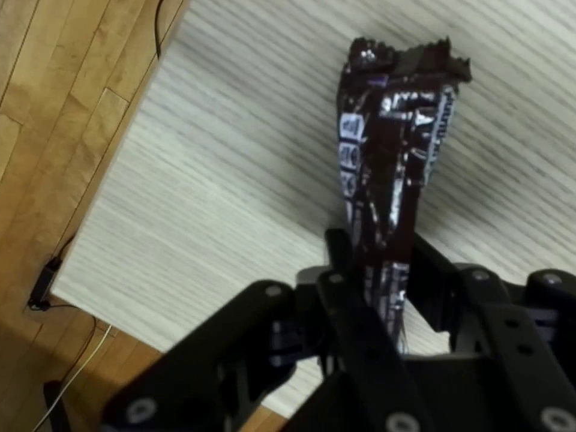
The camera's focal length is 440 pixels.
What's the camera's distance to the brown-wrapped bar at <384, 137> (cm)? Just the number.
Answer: 12.2
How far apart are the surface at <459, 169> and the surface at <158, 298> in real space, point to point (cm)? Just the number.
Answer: 13.3
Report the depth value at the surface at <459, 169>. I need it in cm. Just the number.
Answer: 15.5
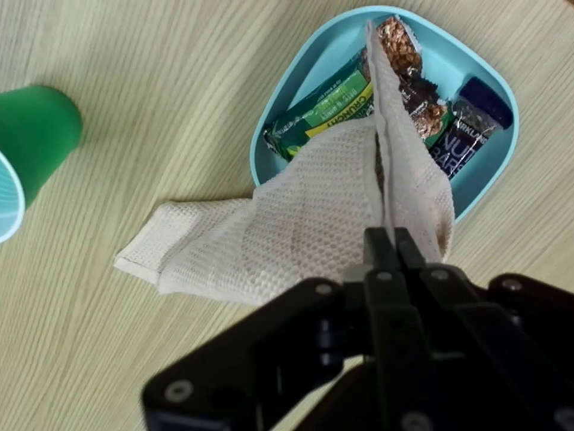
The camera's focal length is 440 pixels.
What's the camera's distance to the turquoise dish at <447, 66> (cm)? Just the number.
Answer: 32.8
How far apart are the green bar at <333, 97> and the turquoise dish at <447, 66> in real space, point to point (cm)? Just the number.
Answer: 9.4
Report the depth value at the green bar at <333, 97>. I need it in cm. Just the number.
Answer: 31.7
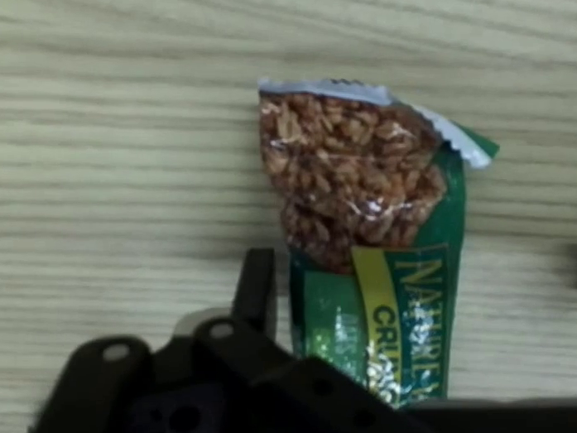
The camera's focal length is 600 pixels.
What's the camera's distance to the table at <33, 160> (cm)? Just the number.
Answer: 16.3
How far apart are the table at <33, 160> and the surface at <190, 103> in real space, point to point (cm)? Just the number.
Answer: 4.5
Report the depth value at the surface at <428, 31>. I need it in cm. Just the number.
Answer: 15.0
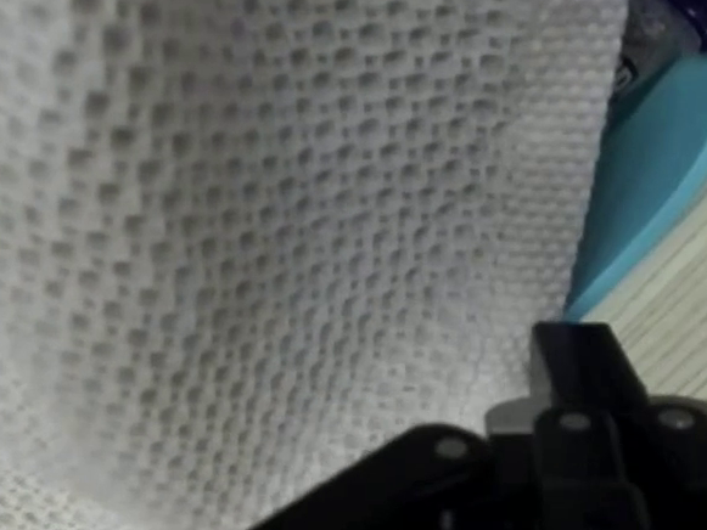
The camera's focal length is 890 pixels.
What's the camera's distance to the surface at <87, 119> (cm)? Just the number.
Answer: 11.4
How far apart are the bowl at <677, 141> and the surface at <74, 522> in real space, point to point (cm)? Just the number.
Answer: 17.4
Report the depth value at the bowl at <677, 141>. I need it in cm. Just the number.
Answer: 17.3
